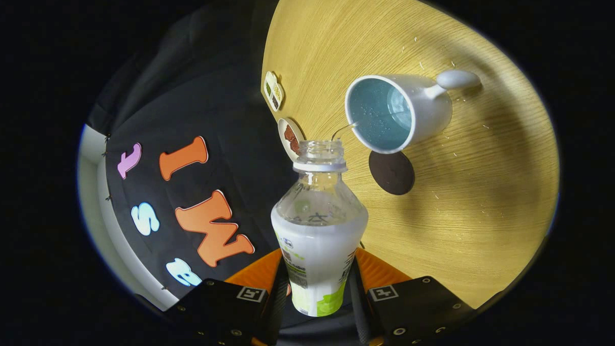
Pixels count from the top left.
Depth to the round dark brown coaster at (391, 172), please. [m]
0.254 metres

Depth reading at the thin stream at (344, 128) (m)?
0.305 metres

Of the spot at pixel (245, 83) and the spot at pixel (327, 234), which has the smaller depth?
the spot at pixel (327, 234)

closer one? the spot at pixel (335, 131) / the spot at pixel (186, 134)
the spot at pixel (335, 131)

What is the depth value of the spot at pixel (261, 164) (m)?
0.678 metres

How far back from the lens is the spot at pixel (371, 275) (m)?
0.083 metres

